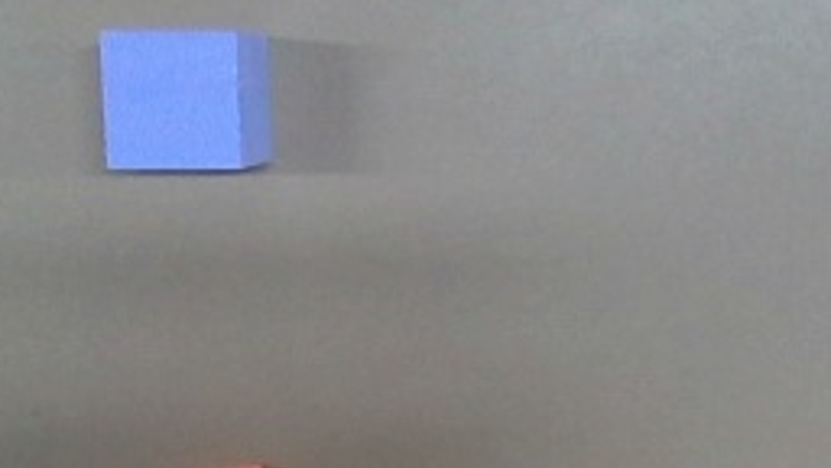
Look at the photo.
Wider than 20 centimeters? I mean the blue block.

no

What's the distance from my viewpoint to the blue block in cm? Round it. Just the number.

55

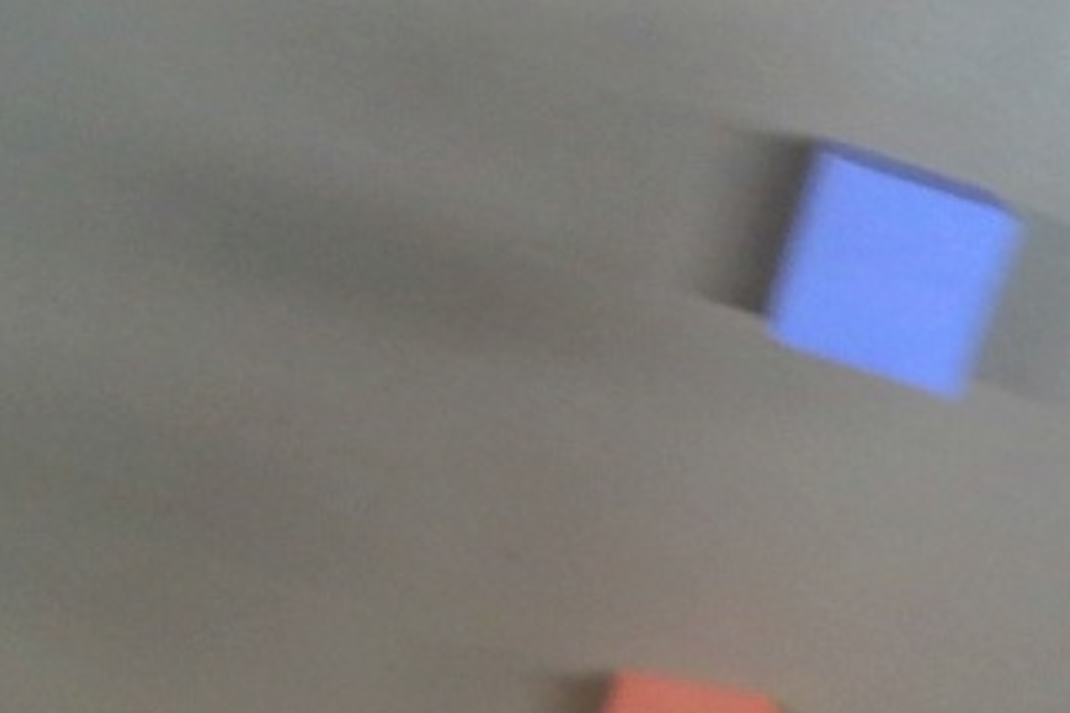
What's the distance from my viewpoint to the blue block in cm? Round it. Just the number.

39

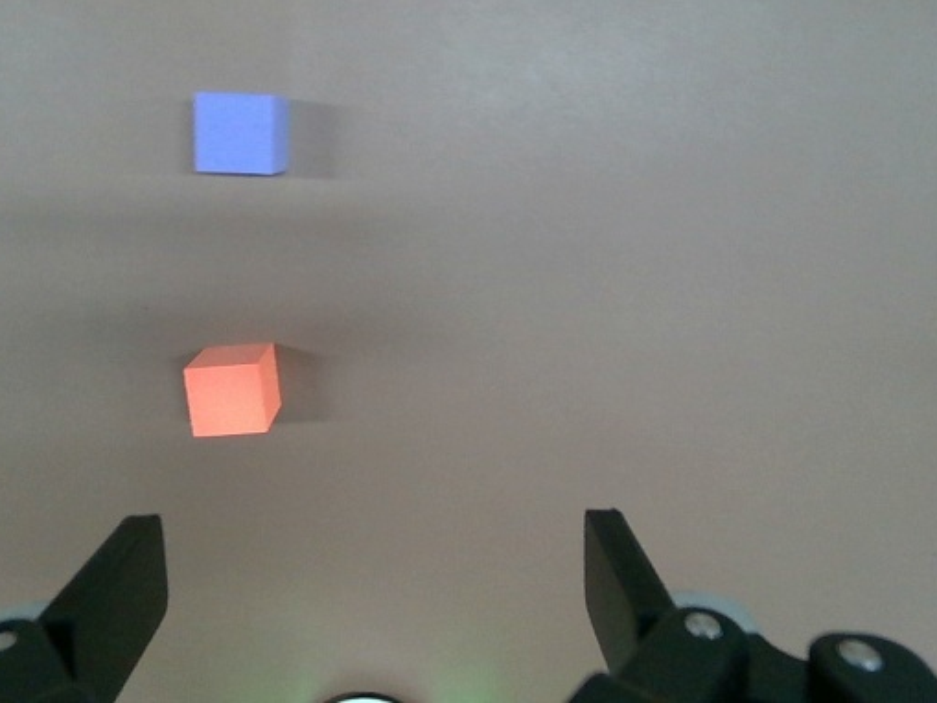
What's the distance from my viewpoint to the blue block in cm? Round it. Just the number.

54

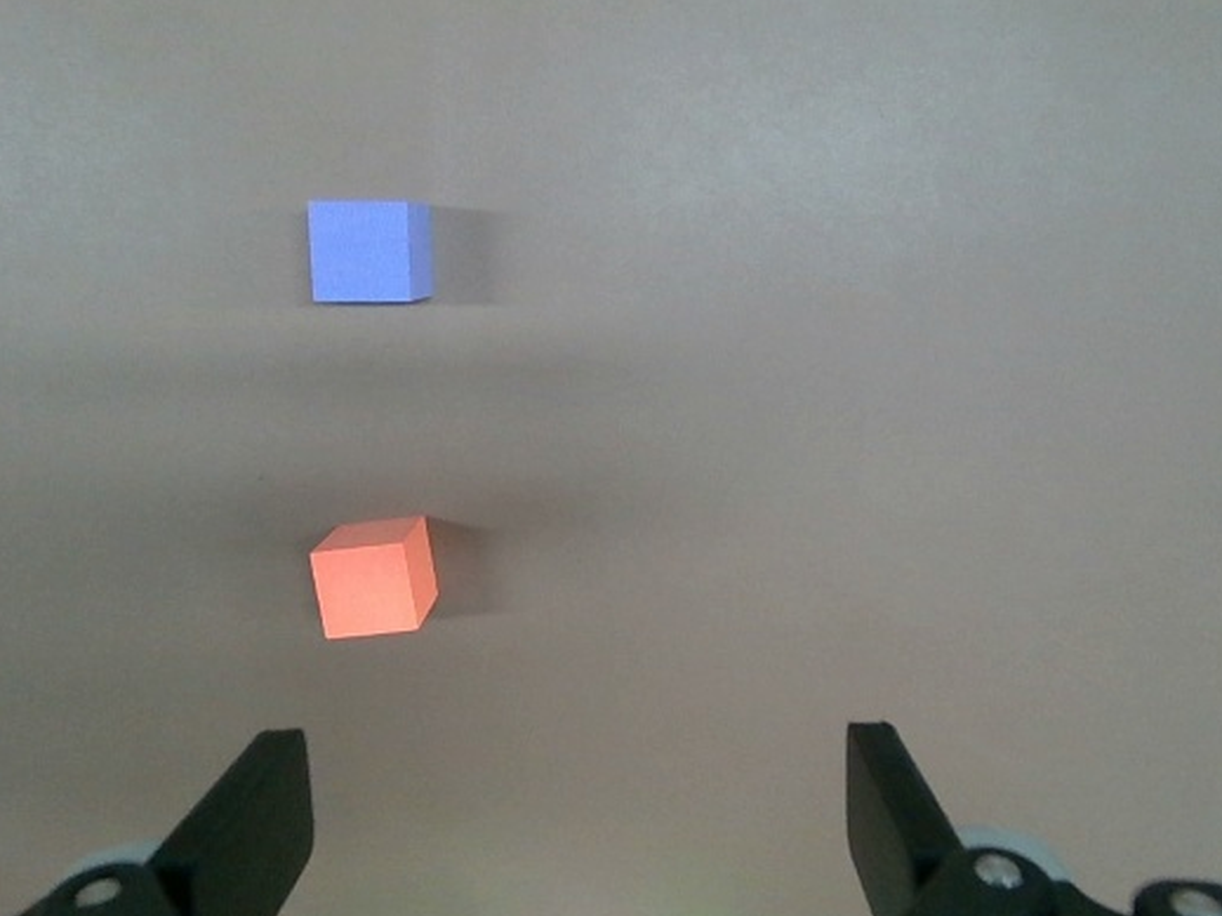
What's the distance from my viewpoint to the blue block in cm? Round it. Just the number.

55

